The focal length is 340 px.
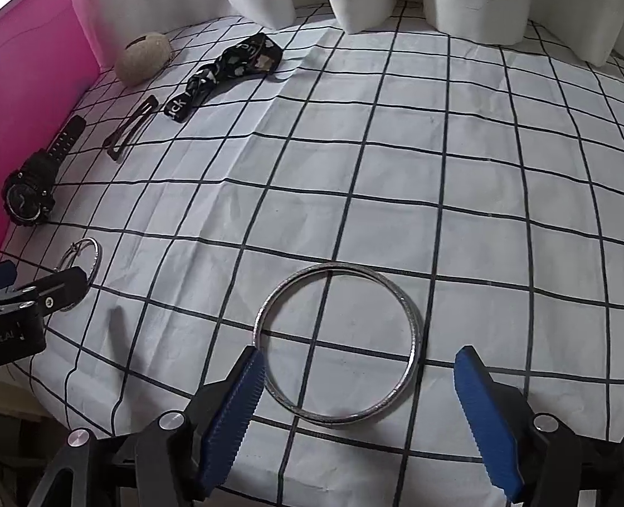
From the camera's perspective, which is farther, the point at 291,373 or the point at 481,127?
the point at 481,127

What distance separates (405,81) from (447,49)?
6.5 centimetres

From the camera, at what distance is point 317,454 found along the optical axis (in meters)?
0.121

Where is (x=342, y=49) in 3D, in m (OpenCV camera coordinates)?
(0.020, -0.172, 0.252)

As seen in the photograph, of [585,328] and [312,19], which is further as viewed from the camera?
[312,19]

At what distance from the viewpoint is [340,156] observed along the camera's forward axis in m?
0.192

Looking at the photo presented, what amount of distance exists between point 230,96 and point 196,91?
0.031 m

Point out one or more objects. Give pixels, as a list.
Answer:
- plain silver ring bangle (339, 346)

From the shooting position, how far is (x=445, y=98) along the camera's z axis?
7.96 inches

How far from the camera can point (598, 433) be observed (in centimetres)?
9.4

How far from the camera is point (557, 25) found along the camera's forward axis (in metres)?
0.219

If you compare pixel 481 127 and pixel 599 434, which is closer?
pixel 599 434

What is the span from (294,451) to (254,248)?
9.8 cm

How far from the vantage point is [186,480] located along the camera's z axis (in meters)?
0.060

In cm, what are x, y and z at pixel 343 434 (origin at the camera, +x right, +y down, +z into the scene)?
(1.1, 7.3, 12.4)

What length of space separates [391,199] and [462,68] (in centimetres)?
14.3

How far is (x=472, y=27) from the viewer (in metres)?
0.222

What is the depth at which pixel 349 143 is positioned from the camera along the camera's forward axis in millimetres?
196
